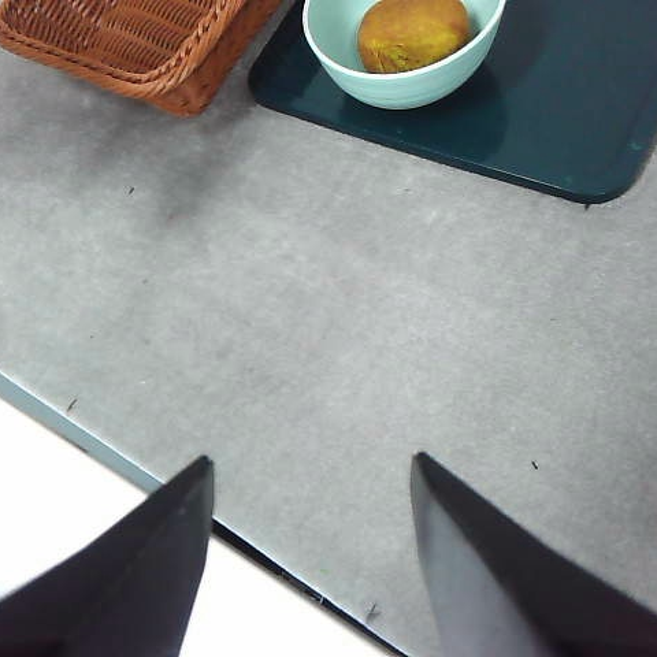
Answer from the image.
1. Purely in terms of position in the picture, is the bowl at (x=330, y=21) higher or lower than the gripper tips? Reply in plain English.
The bowl at (x=330, y=21) is higher in the picture.
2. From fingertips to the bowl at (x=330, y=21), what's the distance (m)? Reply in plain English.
Something like 0.347 m.
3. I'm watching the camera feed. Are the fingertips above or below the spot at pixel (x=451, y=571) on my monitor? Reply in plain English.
The fingertips appear above the spot at pixel (x=451, y=571) in the camera image.
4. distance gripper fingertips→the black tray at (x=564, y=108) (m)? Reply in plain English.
That's about 0.332 m.
